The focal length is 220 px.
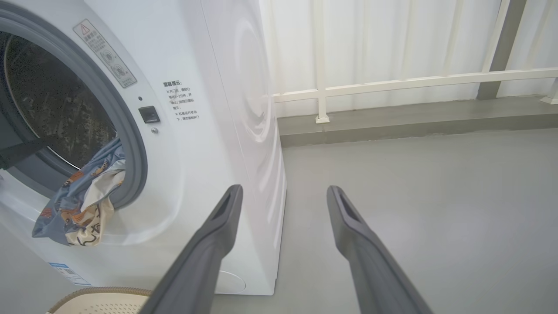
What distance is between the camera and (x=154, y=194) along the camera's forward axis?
356 millimetres

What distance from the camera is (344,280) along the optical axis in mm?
484

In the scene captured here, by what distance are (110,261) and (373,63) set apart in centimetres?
115.4

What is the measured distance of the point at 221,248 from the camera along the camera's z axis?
2.99 inches

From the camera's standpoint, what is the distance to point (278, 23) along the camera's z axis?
907 millimetres

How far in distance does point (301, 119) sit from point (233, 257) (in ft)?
2.789

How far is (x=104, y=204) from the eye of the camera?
366 mm

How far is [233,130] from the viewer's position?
0.301 metres

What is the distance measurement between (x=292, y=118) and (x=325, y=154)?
0.306 metres

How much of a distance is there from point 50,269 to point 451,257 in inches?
46.03

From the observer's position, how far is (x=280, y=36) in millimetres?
933

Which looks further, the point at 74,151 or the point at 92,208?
the point at 74,151

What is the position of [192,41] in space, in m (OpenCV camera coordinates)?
(-0.086, -0.116, 0.211)

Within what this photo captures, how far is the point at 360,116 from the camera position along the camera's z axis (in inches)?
42.70

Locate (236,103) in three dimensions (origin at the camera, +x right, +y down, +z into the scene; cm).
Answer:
(-6.2, -7.9, 31.6)

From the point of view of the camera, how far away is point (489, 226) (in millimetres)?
531

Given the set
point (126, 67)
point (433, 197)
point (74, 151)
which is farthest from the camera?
point (433, 197)

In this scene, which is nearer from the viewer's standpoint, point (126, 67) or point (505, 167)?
point (126, 67)

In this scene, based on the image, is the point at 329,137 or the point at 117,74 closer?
the point at 117,74

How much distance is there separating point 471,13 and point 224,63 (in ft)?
3.687

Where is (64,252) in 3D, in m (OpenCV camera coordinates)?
(-0.488, 0.221, 0.460)

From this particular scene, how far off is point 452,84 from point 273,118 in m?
0.904

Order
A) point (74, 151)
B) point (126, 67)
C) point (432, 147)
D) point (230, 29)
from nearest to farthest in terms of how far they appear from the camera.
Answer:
point (126, 67), point (230, 29), point (74, 151), point (432, 147)
